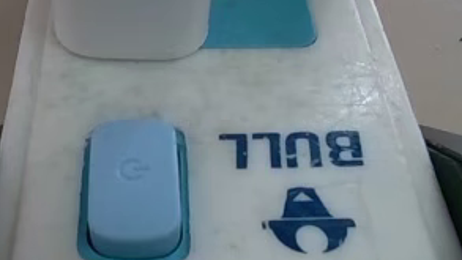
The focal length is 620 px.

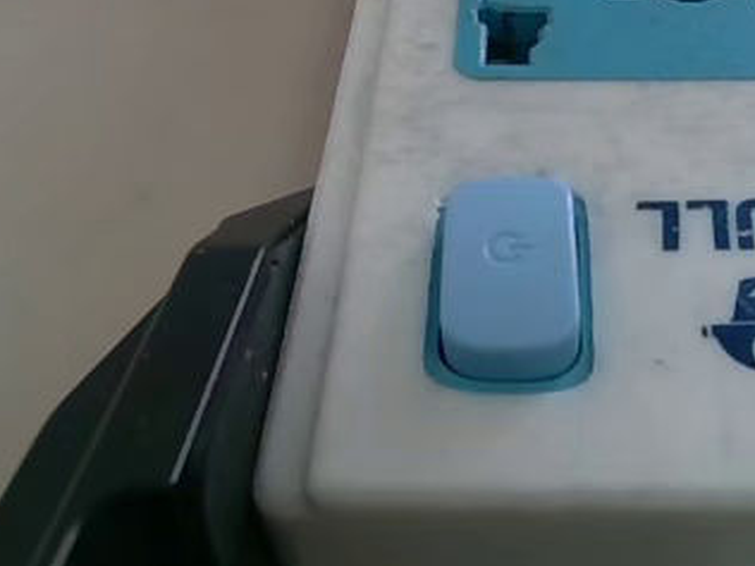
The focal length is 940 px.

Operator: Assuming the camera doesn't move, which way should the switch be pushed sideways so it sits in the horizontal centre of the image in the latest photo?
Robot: left
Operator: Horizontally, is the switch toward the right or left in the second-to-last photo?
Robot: left
